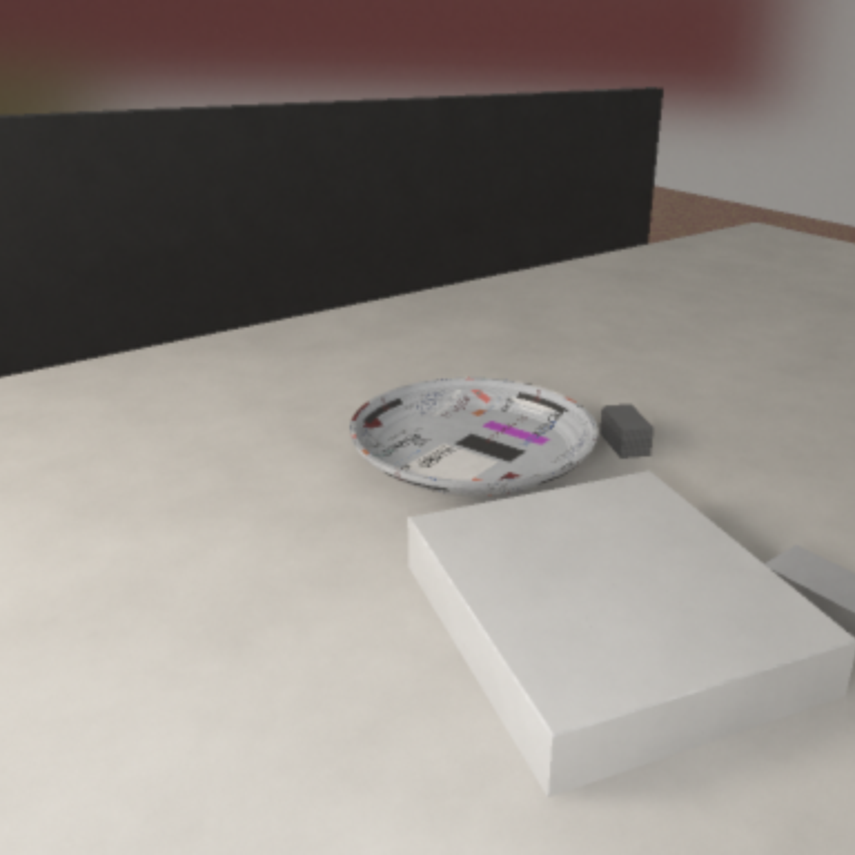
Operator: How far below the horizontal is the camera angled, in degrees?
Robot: 25
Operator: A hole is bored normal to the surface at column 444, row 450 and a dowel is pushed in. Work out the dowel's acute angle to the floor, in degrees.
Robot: 90
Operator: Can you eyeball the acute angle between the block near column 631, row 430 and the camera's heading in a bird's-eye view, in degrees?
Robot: 10
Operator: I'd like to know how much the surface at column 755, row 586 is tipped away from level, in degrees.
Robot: 0
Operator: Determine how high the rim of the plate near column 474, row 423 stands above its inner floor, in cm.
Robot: 1.6
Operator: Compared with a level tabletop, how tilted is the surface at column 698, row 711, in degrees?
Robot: 90
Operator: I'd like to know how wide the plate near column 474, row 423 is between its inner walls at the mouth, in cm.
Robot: 15.2
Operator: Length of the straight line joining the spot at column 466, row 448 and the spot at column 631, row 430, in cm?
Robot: 10.7
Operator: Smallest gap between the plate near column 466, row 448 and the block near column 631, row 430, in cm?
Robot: 1.2
